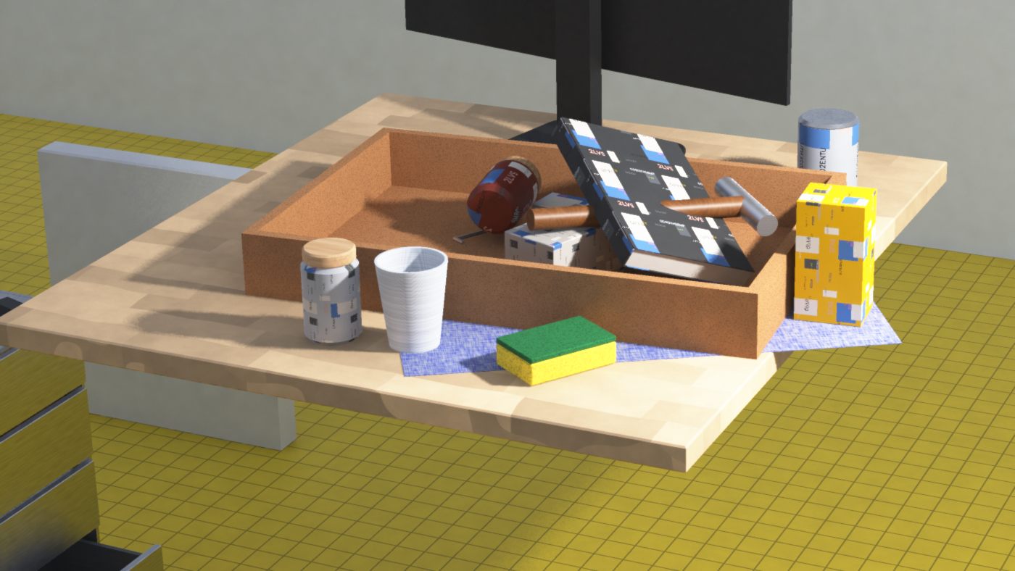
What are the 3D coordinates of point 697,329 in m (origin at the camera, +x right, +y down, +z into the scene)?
(0.201, 0.046, 2.493)

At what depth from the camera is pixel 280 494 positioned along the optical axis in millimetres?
4310

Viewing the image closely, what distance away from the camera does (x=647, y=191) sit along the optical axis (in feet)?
8.79

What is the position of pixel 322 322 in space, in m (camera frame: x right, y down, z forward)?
(-0.198, 0.040, 2.527)

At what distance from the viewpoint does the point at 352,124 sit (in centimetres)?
325.8

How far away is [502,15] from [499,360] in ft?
2.59

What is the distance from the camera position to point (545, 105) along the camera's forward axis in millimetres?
5718

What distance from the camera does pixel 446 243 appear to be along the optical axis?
110.72 inches

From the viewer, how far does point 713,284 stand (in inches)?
97.66

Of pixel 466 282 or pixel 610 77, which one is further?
pixel 610 77

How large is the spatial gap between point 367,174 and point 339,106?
3081 millimetres

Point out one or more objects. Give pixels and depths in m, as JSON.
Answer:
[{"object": "can", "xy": [829, 142], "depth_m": 2.863}, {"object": "hammer", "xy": [703, 207], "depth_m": 2.688}]

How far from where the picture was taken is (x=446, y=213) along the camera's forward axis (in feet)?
9.55

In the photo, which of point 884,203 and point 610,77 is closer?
point 884,203

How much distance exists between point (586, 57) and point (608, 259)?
442 mm

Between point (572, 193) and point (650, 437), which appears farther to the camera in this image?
point (572, 193)

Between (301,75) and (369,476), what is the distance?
6.182 feet

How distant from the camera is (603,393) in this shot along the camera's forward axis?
2412mm
